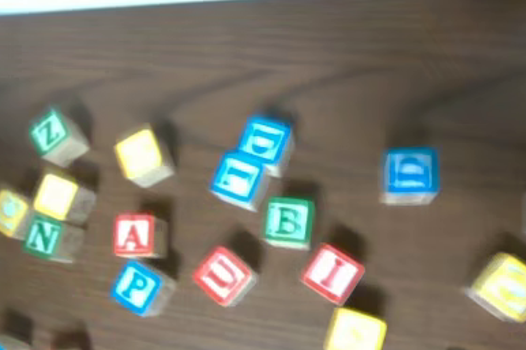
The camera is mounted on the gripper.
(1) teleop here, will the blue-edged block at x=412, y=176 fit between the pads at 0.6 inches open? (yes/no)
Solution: no
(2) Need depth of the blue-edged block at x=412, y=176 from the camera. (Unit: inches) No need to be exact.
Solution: 11 inches or so.
